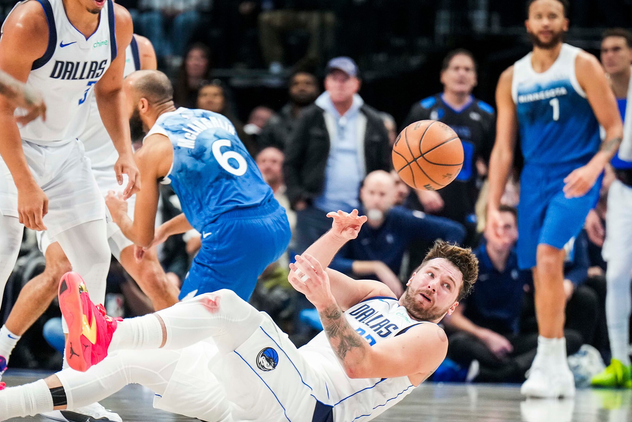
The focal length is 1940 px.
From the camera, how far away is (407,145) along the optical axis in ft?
36.8

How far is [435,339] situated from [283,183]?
9119 millimetres

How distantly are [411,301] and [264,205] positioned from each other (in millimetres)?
1316

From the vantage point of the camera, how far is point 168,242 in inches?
635

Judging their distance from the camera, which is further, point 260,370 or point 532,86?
point 532,86

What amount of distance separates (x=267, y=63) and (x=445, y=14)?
3.55 m

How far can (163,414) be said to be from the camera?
10312 millimetres

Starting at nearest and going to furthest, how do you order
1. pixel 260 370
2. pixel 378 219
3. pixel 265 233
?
pixel 260 370 → pixel 265 233 → pixel 378 219

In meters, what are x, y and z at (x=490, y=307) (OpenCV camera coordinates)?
(1.43, 0.79, 15.85)

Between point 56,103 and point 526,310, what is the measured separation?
305 inches

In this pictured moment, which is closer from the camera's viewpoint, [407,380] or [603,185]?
[407,380]

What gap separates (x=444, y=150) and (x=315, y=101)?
22.1 ft

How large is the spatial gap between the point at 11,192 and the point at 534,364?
5169 mm

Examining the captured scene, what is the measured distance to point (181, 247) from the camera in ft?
52.9

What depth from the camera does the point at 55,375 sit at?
7.76 m

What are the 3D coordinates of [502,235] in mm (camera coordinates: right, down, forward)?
(1368, 177, 14173)

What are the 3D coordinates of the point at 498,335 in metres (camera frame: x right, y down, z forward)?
(1.46, 1.00, 15.49)

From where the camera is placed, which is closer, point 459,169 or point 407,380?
point 407,380

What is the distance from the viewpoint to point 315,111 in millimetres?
16663

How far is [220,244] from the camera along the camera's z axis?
9.28m

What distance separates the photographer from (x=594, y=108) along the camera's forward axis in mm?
13001

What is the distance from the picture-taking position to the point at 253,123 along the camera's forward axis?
19.8 metres

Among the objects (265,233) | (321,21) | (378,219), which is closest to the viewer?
(265,233)
